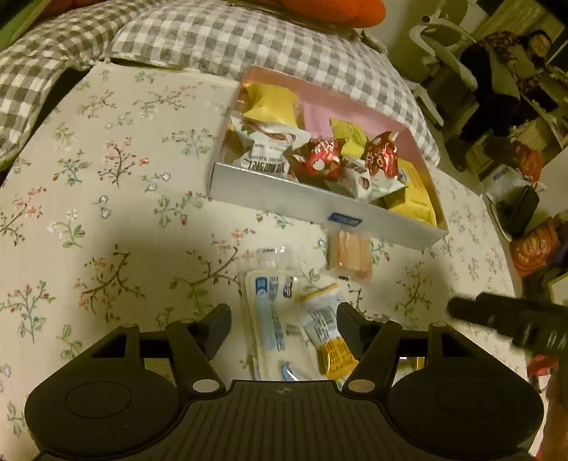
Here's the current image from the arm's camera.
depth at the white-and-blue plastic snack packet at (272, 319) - 191 mm.
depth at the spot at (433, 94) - 1613 mm.
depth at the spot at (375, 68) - 358 mm.
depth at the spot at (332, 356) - 183 mm.
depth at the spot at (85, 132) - 193 mm.
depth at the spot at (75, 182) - 172 mm.
